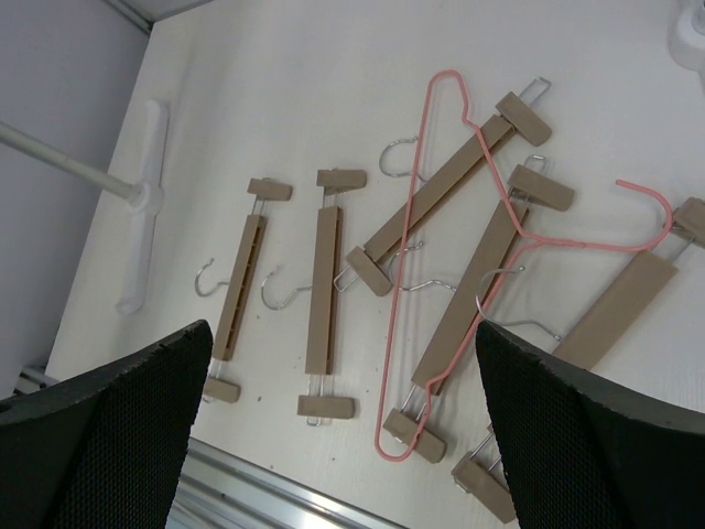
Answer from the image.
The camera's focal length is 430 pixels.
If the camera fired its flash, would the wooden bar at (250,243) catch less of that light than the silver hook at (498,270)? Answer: yes
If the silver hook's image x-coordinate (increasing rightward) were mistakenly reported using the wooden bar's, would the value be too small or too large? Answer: too small
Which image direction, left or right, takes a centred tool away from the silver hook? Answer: left
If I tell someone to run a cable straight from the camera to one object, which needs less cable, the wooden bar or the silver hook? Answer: the silver hook
